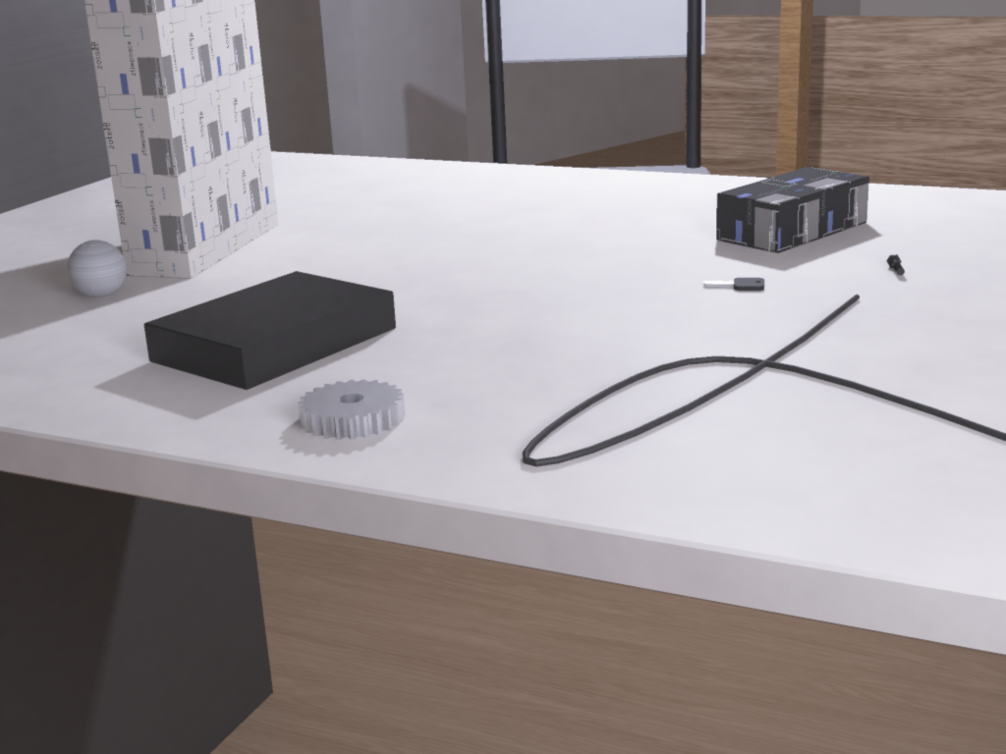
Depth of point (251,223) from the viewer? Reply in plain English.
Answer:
About 1159 millimeters from the camera.
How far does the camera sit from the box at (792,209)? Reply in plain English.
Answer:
Depth: 1055 millimeters.
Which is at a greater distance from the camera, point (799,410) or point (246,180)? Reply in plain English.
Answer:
That's point (246,180).
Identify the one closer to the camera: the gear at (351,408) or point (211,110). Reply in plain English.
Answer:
The gear at (351,408) is nearer.
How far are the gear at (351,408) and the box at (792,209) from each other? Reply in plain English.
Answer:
Roughly 451 millimeters in a straight line.
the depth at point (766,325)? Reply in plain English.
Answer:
I'd estimate 902 millimeters.
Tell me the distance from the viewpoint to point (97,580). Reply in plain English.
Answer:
Approximately 1488 millimeters.
